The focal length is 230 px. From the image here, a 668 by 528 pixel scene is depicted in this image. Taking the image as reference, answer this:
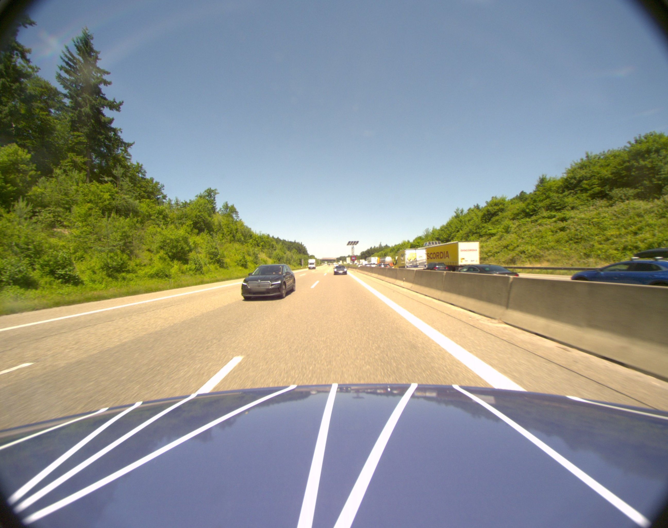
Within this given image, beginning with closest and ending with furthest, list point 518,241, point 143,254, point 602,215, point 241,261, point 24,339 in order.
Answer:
1. point 24,339
2. point 143,254
3. point 602,215
4. point 518,241
5. point 241,261

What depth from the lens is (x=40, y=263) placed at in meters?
13.5

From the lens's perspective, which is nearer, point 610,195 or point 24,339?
point 24,339

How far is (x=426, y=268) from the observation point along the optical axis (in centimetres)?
2356

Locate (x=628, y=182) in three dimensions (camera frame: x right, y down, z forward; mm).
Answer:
(34674, -9919, 27688)

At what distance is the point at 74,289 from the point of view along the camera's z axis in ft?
45.8

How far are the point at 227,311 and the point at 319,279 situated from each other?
15574 mm

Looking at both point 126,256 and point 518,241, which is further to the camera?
point 518,241

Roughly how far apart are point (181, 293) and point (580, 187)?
167ft

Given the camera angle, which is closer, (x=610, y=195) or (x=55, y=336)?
(x=55, y=336)

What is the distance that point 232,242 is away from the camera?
53158mm

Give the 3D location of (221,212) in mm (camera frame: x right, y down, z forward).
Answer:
(-31160, -14845, 64282)

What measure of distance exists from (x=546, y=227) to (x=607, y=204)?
5842 mm

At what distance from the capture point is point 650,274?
337 inches

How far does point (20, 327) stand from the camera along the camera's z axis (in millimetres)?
7145

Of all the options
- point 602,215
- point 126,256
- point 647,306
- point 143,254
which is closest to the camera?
point 647,306

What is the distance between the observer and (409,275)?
13.6 m

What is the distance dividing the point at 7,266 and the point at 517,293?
2205 centimetres

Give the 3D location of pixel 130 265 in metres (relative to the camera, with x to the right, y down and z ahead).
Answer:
(-17.44, -0.10, 19.92)

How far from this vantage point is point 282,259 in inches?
2938

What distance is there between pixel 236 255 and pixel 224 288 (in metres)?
27.1

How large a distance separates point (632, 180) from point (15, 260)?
179 feet

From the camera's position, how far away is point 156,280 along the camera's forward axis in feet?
68.4
